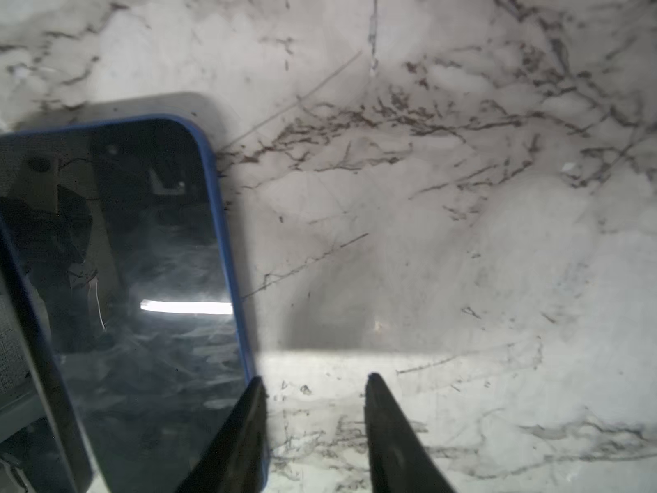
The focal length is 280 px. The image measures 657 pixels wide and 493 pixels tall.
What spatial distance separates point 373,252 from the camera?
0.336 feet

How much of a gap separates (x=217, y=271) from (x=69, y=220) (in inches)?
1.97

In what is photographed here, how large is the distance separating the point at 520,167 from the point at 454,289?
0.045m

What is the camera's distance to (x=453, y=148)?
94 mm

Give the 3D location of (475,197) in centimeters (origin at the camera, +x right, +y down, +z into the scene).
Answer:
(5.1, -1.6, 9.9)

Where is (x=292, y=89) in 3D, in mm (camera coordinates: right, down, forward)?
(-12, -47, 86)

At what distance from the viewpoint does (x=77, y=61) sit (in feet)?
0.261

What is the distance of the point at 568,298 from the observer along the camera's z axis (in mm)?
112

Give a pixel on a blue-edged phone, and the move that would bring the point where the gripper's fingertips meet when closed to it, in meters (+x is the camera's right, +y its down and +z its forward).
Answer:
(120, 277), offset (-0.065, -0.037, -0.005)

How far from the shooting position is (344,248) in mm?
101

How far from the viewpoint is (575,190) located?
0.100 meters

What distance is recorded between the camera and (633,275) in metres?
0.111

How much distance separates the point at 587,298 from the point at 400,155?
0.295 ft

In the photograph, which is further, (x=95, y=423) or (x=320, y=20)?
(x=95, y=423)

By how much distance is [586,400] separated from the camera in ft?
0.411

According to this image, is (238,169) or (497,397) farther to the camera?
(497,397)

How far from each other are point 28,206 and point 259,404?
9.5cm
